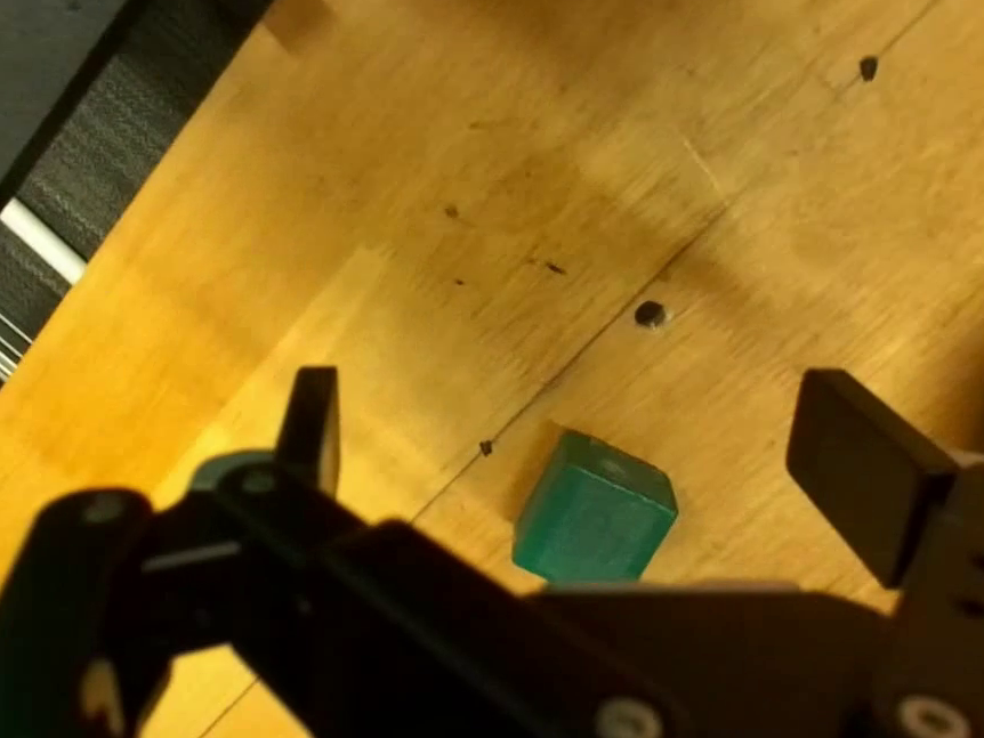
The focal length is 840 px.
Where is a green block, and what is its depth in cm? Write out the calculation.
Pixel: (601, 512)
Edges: (534, 490), (655, 550)
Apparent size = √((655 - 534)² + (550 - 490)²) = 135 px
Physical size ≈ 4.2 cm
Distance = focal length × physical size / apparent size = 840 × 4.2 / 135 = 26.1 cm
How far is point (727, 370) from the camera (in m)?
0.268
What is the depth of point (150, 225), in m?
0.293
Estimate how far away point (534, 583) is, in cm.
29.7
